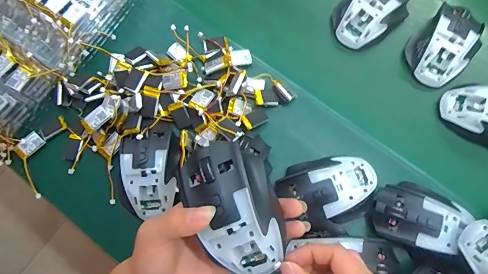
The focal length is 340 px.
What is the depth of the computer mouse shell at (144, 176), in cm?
38.5
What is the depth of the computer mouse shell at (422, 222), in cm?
36.4
